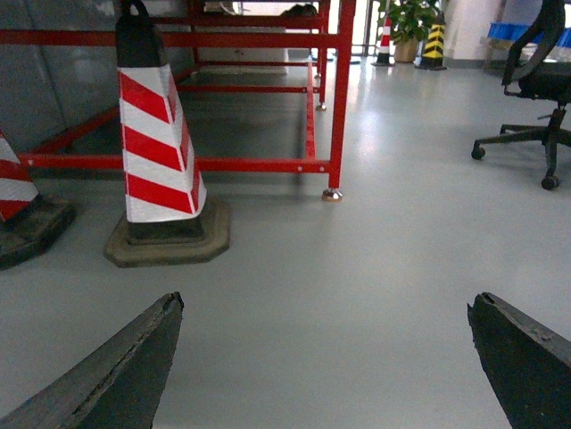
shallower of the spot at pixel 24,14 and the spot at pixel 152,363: The spot at pixel 152,363
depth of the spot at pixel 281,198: 137.8 centimetres
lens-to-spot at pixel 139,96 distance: 89.7 centimetres
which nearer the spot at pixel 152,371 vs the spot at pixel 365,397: The spot at pixel 152,371
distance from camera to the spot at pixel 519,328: 7.9 centimetres
